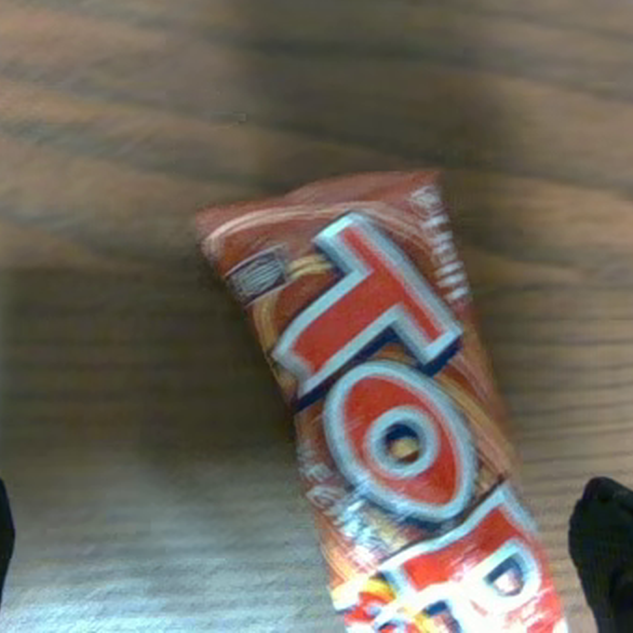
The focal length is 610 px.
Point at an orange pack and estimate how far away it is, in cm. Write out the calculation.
Position in the image: (332, 257)
Opposite edges: (298, 445), (493, 389)
Apparent span = √((493 − 298)² + (445 − 389)²) = 203 px
Real span ≈ 4.0 cm
Depth = focal length × real span ÷ apparent span = 610 × 4.0 ÷ 203 = 12.0 cm
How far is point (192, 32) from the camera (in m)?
0.14
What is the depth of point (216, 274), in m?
0.13
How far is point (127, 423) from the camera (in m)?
0.13
